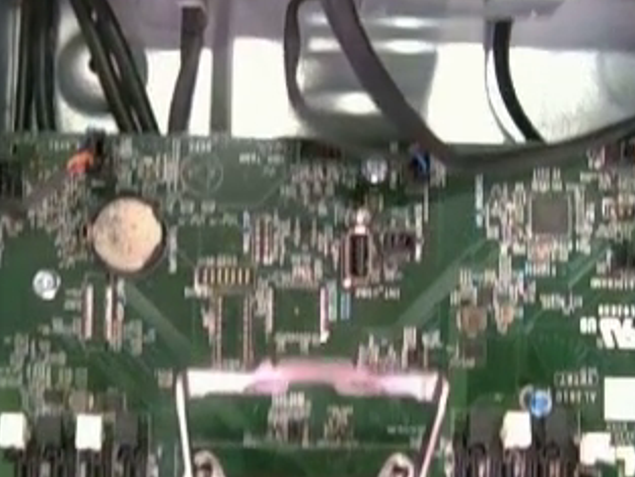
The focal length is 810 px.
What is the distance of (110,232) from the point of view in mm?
227

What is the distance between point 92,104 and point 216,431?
0.109 meters

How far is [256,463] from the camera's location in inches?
8.97

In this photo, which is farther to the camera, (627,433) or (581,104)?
(581,104)

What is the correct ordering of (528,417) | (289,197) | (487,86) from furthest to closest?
(487,86), (289,197), (528,417)

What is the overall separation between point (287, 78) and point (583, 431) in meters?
0.136

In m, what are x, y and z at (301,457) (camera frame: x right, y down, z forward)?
(-0.005, 0.063, 0.229)

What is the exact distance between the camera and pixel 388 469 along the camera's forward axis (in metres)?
0.229

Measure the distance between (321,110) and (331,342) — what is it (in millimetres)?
73

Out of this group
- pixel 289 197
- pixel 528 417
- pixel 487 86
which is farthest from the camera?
pixel 487 86

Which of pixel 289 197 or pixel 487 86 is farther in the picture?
pixel 487 86

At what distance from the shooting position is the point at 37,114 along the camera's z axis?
0.822ft

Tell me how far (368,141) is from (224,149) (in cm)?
4.3

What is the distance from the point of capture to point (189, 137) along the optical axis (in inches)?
9.37

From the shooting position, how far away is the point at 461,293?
237 mm

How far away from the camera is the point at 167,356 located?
230 millimetres

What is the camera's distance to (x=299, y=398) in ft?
0.757

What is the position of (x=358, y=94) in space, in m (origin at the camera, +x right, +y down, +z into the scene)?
(0.012, -0.045, 0.256)

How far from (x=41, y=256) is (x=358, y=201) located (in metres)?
0.094

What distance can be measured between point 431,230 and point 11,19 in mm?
145

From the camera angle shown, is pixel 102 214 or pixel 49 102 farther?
pixel 49 102

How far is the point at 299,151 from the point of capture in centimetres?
23.9

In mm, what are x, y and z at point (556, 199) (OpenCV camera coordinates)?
(71, -11, 242)
